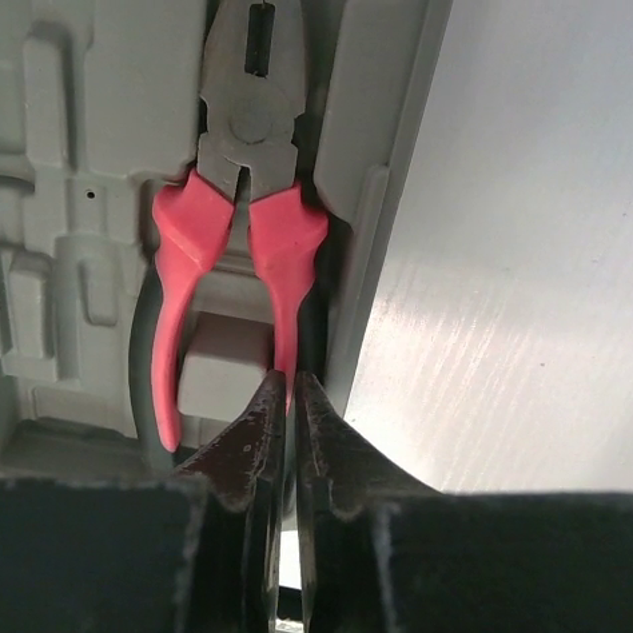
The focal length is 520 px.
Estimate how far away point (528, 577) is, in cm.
3.1
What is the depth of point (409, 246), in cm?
15.3
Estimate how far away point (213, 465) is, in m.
0.082
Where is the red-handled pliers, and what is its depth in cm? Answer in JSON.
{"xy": [254, 66], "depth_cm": 11.3}
